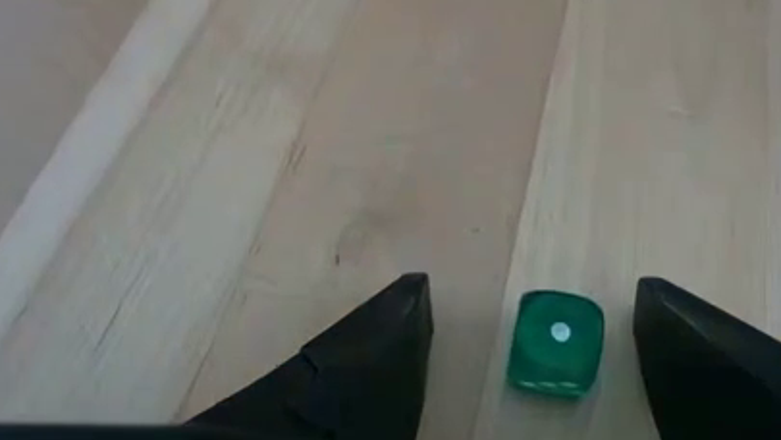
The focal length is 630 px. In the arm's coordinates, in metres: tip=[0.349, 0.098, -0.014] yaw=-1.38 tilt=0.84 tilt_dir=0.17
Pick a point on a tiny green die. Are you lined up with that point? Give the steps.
Tiny green die: pixel (554, 346)
Spot straight below the gripper: (526, 302)
Gap right in the image ≈ 0.003 m
Gap up in the image ≈ -0.010 m
Image right, in the arm's axes = (cos(yaw), sin(yaw)) = (cos(-1.38), sin(-1.38)) = (0.190, -0.982)
Image up, in the arm's axes = (-sin(yaw), cos(yaw)) = (0.982, 0.190)
Move = gap right * image right + gap up * image up = 0.003 * (0.190, -0.982) + (-0.010) * (0.982, 0.190) = (-0.009, -0.005) m
Goal = tip + move = (0.349, 0.098) + (-0.009, -0.005) = (0.340, 0.093) m
Distance to move = sqrt((-0.009)^2 + (-0.005)^2) = 0.010 m
Lined up (within 0.02 m)? 0.010 < 0.02, so yes
